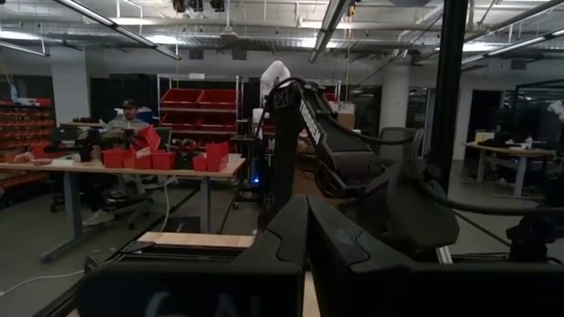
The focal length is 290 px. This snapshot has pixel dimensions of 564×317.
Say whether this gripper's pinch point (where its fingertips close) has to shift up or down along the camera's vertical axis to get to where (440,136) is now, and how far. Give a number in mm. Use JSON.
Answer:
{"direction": "up", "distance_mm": 72}

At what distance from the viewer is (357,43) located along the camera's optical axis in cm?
477.5

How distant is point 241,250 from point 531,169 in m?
5.649

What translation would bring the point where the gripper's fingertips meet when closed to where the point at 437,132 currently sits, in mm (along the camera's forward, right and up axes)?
(513, 327, 82)

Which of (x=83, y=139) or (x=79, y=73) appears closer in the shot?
(x=83, y=139)

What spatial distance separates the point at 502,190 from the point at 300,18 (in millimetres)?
4415

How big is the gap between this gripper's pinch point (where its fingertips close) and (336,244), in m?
0.040

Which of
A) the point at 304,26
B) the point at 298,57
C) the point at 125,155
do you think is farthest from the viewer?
the point at 298,57

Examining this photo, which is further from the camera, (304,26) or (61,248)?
(304,26)

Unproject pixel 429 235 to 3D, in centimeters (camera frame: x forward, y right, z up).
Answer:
(23.2, 11.9, -6.1)

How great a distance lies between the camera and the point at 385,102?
501.5 centimetres

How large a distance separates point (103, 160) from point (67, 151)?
0.427 m

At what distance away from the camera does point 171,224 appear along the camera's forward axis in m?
2.656

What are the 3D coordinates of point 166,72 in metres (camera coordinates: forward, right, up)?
(4.920, -2.029, 1.532)

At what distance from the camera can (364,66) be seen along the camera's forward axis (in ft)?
16.528

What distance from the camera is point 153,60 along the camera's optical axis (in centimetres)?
491.4

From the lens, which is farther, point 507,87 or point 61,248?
point 507,87

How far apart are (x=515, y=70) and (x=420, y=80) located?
173.4 centimetres

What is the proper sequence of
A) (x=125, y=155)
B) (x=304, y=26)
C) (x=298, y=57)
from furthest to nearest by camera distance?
(x=298, y=57), (x=304, y=26), (x=125, y=155)

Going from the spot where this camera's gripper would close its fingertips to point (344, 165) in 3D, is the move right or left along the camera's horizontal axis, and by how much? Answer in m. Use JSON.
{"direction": "right", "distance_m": 0.059}

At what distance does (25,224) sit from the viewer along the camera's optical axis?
2.908 meters

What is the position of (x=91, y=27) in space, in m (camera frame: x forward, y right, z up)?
(4.420, -3.023, 2.090)

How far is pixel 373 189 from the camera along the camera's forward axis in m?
0.275

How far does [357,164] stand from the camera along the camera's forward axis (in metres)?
0.335

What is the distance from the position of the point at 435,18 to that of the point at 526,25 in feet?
5.089

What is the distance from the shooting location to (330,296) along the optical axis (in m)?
0.075

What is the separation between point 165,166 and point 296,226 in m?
2.203
